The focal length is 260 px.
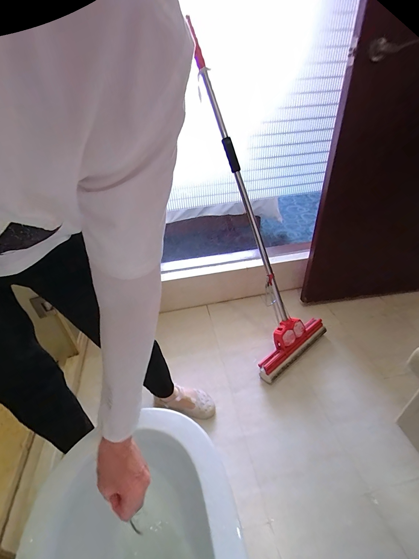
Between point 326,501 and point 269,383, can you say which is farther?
point 269,383

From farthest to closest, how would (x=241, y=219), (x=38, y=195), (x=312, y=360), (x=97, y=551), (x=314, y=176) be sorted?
(x=241, y=219)
(x=312, y=360)
(x=314, y=176)
(x=97, y=551)
(x=38, y=195)

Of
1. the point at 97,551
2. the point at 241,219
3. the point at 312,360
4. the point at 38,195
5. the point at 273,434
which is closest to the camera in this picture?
the point at 38,195

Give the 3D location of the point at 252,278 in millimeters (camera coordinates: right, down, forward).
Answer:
(221, -3, 1371)

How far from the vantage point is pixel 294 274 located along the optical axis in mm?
1350

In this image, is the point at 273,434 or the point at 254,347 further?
the point at 254,347

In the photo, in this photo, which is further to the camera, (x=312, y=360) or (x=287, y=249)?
(x=287, y=249)

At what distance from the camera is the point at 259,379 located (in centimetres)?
102.4

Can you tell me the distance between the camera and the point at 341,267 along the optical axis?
108.5 centimetres

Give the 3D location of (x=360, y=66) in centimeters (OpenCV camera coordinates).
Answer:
(40.1, -56.5, 70.2)

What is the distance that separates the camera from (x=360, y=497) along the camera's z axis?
73.5 centimetres

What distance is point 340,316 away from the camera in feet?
4.27

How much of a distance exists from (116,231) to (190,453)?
0.45 m

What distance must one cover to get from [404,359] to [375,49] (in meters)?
1.01

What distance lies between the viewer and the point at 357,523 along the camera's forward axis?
27.34 inches

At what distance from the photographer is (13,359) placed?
544mm

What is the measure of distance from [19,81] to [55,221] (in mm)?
88

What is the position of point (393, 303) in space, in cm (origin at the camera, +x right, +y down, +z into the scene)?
(97.2, 12.4, 139.6)

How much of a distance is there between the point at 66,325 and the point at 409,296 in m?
1.61

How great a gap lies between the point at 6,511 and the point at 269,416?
0.80 meters

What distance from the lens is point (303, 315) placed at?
1.33 meters

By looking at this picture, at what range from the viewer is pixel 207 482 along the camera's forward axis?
1.472ft

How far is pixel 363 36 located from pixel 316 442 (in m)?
1.18
